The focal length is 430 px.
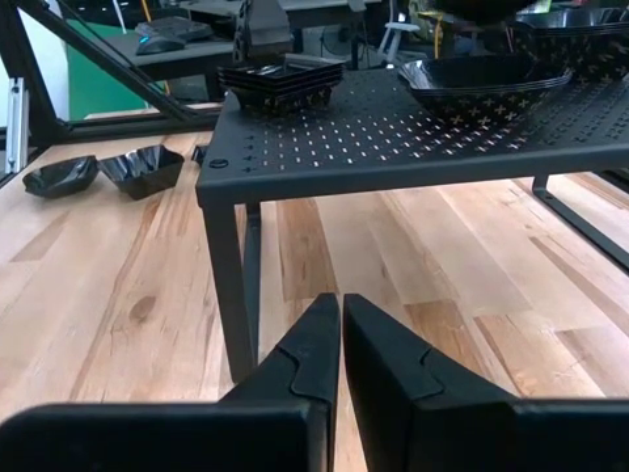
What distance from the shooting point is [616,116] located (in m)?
0.24

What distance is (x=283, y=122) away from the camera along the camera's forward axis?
0.861ft

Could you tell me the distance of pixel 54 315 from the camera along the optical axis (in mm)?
331

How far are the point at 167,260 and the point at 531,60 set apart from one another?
0.33m

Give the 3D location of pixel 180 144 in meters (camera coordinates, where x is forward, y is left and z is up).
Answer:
(0.673, 0.214, 0.145)

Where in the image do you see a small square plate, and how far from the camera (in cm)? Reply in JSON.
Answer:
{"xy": [285, 79], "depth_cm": 26.5}

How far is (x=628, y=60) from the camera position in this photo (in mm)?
286

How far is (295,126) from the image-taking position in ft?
0.83

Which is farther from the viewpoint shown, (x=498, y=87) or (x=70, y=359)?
(x=70, y=359)

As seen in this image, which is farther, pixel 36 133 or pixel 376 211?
pixel 36 133

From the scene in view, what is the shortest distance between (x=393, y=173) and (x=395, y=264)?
181 millimetres

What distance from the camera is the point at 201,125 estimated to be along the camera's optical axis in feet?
2.40

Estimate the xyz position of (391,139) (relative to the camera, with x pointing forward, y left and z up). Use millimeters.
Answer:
(226, -40, 51)

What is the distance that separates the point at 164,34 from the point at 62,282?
103.2 centimetres

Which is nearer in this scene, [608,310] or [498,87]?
[498,87]

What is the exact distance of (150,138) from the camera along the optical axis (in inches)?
27.87

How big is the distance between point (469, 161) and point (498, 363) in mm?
142

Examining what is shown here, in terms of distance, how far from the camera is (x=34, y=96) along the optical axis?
26.24 inches
